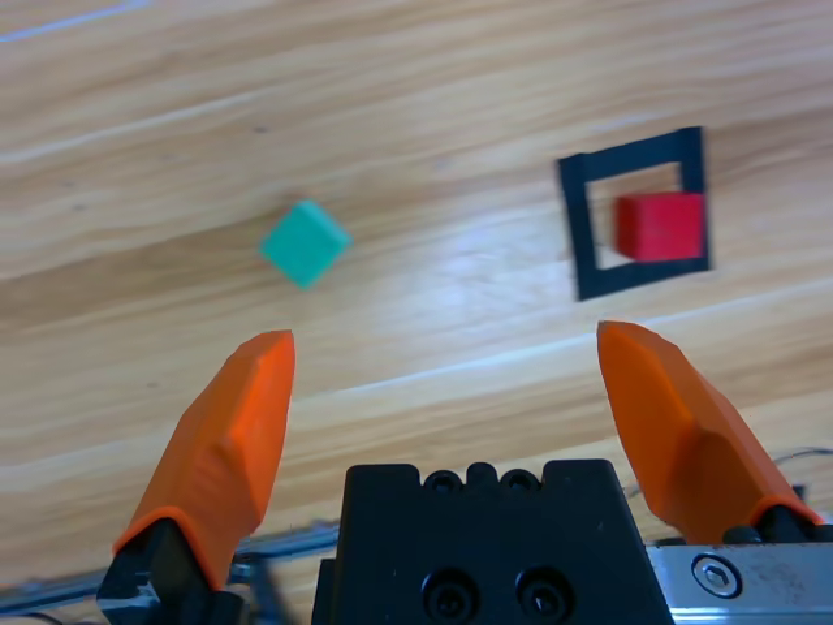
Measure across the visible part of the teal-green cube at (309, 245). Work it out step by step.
Actual size: about 4.1 cm
Edge pixels: (280, 220), (331, 265)
Size in the image = sqrt((331 - 280)^2 + (265 - 220)^2) = 68 px
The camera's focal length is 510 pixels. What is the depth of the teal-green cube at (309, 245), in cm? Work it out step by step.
Distance from the camera = focal length * actual size / size in the image = 510 * 4.1 / 68 = 30.8 cm
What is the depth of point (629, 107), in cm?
33.8
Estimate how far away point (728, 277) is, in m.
0.372
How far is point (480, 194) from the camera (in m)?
0.353
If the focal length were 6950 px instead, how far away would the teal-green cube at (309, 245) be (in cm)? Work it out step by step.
Distance from the camera = focal length * actual size / size in the image = 6950 * 4.1 / 68 = 419.0 cm
